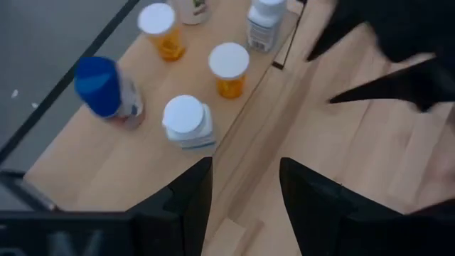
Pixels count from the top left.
the blue-topped bottle at 108,92 grip opening (mm) = 53
the blue-topped bottle at 108,92 long side (mm) = 96
the white cap at 229,56 - width (mm) = 43
camera range to the blue-topped bottle at 108,92 (mm) = 231
